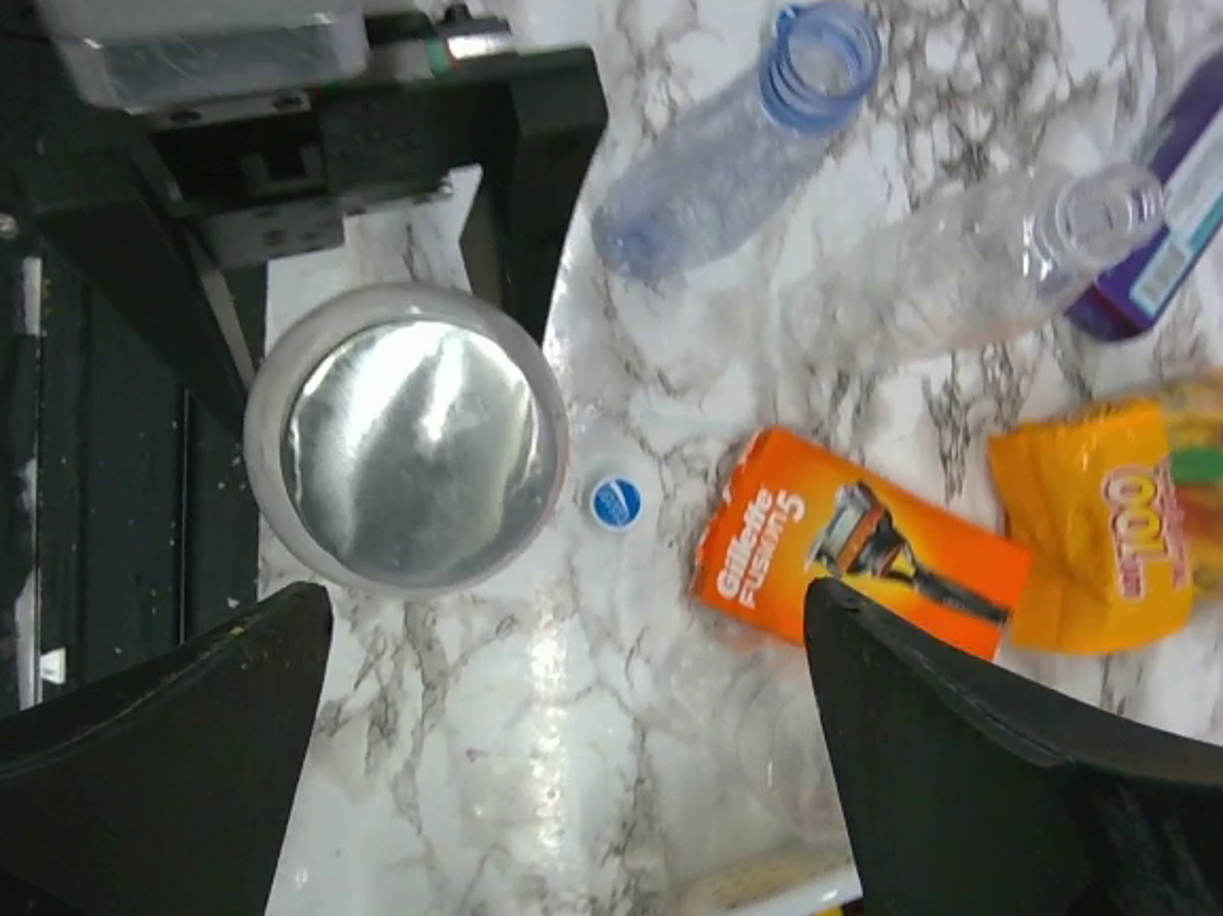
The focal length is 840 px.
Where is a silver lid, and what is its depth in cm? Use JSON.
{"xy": [405, 433], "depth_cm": 15.8}
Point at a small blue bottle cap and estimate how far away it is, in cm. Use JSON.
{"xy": [613, 499], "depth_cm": 42.6}
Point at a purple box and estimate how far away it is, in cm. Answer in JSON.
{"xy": [1207, 168], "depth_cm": 46.3}
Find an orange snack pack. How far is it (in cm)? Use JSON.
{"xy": [1143, 507], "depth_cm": 42.6}
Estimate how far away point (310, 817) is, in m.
0.416
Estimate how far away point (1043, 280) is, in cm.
29.3
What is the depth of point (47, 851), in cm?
7.4
